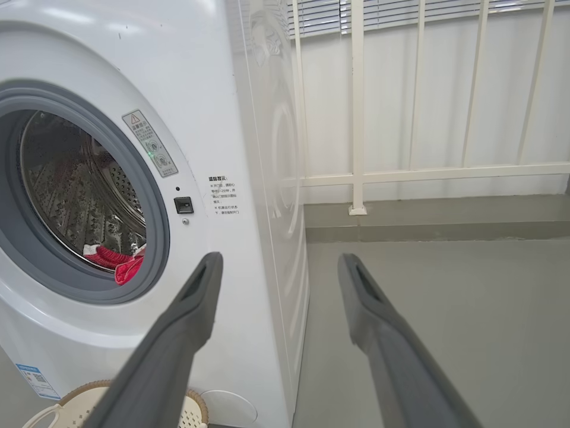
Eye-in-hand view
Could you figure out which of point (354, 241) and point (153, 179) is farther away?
point (354, 241)
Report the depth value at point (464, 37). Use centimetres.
111.2 centimeters
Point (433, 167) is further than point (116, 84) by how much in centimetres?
95.5 centimeters
